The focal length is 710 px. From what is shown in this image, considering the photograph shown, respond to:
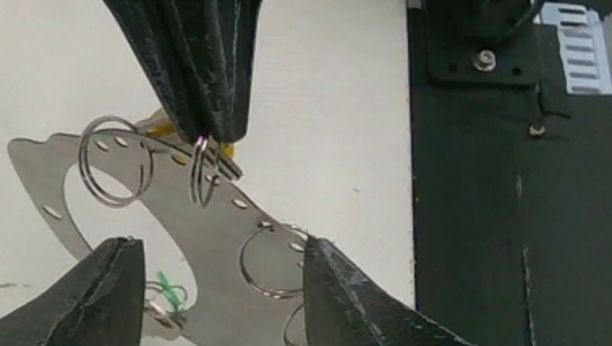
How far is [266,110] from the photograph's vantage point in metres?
0.442

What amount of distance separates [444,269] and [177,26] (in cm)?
30.5

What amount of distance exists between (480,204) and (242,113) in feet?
0.958

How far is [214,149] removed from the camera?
6.31 inches

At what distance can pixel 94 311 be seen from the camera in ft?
0.319

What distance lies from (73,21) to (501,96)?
0.285 m

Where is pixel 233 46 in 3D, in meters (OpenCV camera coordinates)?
(-0.016, -0.027, 0.147)

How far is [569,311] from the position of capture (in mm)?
400

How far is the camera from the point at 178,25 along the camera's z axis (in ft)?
0.418

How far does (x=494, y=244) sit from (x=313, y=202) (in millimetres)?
105

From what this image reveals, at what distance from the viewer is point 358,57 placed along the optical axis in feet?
1.526

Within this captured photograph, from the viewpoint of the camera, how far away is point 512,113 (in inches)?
17.78

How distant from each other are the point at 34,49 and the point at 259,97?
155 millimetres

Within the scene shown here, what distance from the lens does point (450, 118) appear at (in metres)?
0.448

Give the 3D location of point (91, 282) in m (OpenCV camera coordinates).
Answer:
(-0.035, 0.018, 0.111)

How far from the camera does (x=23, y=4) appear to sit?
0.467 meters

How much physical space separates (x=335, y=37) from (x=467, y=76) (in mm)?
88

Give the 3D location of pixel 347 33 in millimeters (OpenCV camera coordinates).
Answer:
(26, -93, 474)
